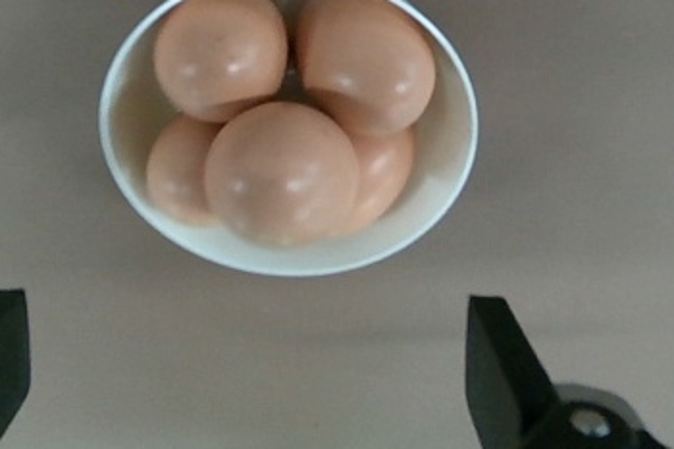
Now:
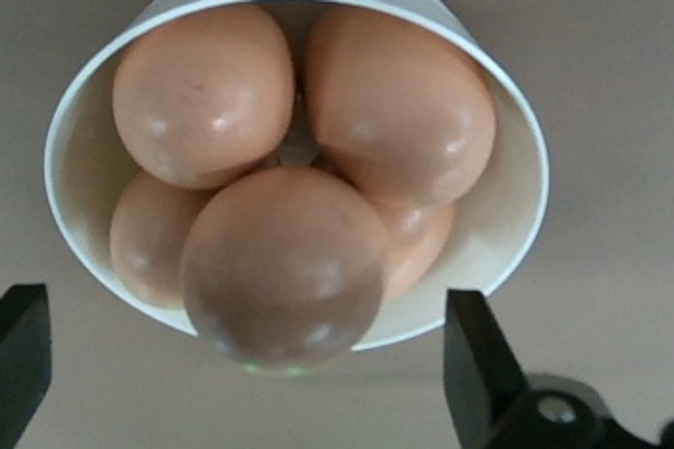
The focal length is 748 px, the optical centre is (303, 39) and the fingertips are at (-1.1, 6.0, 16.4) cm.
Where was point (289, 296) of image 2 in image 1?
[283, 182]
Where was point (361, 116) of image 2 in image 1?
[336, 63]
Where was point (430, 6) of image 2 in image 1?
out of view
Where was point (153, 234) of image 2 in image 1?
[180, 164]
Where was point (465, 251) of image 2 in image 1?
[422, 188]
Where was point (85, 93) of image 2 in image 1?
[133, 53]
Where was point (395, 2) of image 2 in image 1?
out of view
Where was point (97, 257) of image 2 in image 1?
[137, 190]
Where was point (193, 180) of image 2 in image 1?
[214, 111]
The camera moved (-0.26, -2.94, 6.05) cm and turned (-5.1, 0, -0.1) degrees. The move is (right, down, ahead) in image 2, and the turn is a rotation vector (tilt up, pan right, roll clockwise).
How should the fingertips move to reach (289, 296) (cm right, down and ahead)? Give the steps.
Match in image 1: (283, 182)
Lens distortion: small
Corrected for the turn = (283, 182) rotated by (5.1, 0, 0.1) degrees = (283, 114)
Shift in y = 114 − 296 = -182 px
Pixels from centre = 114 − 39 = 75 px
Depth = (focal length × move down − pixels from centre × move ahead) / shift = (748 × (-2.94) − 75 × 6.05) / (-182) = (-2199.12 − 453.75) / (-182) = -2652.87 / (-182) = 14.6 cm
Right of the camera = (x − centre x) × depth / focal length = (289 − 303) × 14.6 / 748 = -0.3 cm
Down from the camera = (y − centre y) × depth / focal length = (296 − 39) × 14.6 / 748 = 5.0 cm
From the fingertips = (right, down, depth) − fingertips = (-0.3, 5.0, 14.6) − (-1.1, 6.0, 16.4) = (0.8, -1.0, -1.8) cm
Between the fingers? maybe
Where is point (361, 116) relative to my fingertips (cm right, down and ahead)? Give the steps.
Match in image 1: (336, 63)
Lens distortion: small
Corrected for the turn = (336, 63) rotated by (5.1, 0, 0.1) degrees = (336, -4)
Shift in y = -4 − 116 = -120 px
Pixels from centre = -4 − 39 = -43 px
Depth = (focal length × move down − pixels from centre × move ahead) / shift = (748 × (-2.94) − (-43) × 6.05) / (-120) = (-2199.12 − (-260.15)) / (-120) = -1938.97 / (-120) = 16.2 cm
Right of the camera = (x − centre x) × depth / focal length = (361 − 303) × 16.2 / 748 = 1.3 cm
Down from the camera = (y − centre y) × depth / focal length = (116 − 39) × 16.2 / 748 = 1.7 cm
From the fingertips = (right, down, depth) − fingertips = (1.3, 1.7, 16.2) − (-1.1, 6.0, 16.4) = (2.4, -4.3, -0.2) cm
Between the fingers? no
